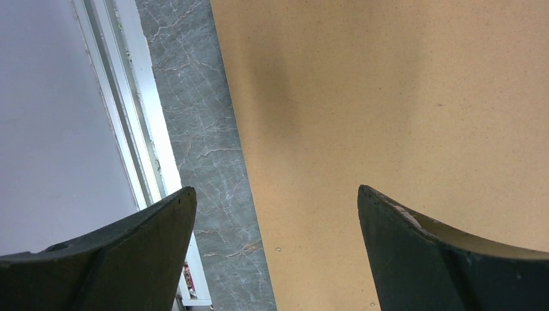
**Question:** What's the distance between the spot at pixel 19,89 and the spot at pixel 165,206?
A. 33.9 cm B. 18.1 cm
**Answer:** B

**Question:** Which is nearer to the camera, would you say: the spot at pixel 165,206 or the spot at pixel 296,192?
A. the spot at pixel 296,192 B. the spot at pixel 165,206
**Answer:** B

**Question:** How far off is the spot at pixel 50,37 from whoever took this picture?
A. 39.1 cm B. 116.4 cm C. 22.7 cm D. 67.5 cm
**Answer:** C

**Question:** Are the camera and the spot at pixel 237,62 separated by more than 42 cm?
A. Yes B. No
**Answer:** B

